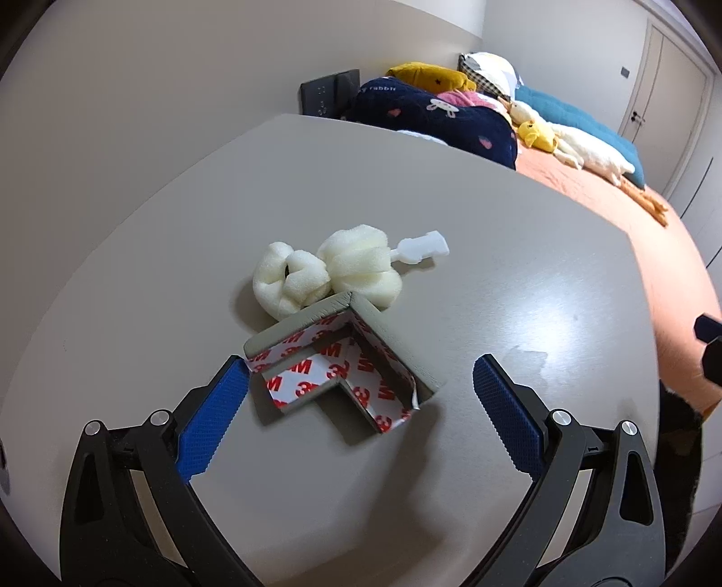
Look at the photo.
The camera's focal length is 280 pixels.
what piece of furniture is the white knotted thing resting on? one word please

table

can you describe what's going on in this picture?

a gripper with two blue-padded fingers is over a grey table, where a grey corner piece with red and white backing sits next to a white, knotted, spongy thing. behind the table there's a bed with an orange sheet, piled with cushions and soft toys, and a pale door stands at the back of the room.

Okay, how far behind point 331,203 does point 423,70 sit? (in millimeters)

Approx. 266 mm

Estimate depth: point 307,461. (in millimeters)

Approx. 102 mm

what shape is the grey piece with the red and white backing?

like an l, or a bent corner

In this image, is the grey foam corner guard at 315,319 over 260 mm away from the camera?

No

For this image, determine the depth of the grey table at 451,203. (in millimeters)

Approx. 211 mm

